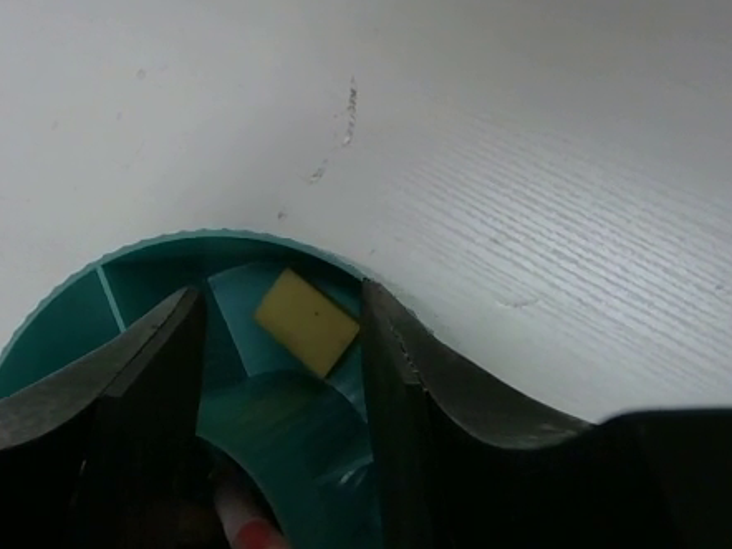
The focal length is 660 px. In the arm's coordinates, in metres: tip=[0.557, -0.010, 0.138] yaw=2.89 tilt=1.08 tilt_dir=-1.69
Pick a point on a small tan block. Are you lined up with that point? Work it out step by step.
Small tan block: pixel (298, 318)
Going straight down, the gripper lands at: (339, 313)
Offset right in the image ≈ -0.014 m
Offset up in the image ≈ -0.002 m
Image right, in the arm's axes = (cos(yaw), sin(yaw)) = (cos(2.89), sin(2.89)) = (-0.969, 0.249)
Image up, in the arm's axes = (-sin(yaw), cos(yaw)) = (-0.249, -0.969)
Move = offset right × image right + offset up × image up = -0.014 × (-0.969, 0.249) + (-0.002) × (-0.249, -0.969) = (0.014, -0.002) m
Target = tip + move = (0.557, -0.010) + (0.014, -0.002) = (0.571, -0.012) m
Distance to move = √(0.014² + (-0.002)²) = 0.014 m
Lined up (within 0.02 m)? 0.014 < 0.02, so yes
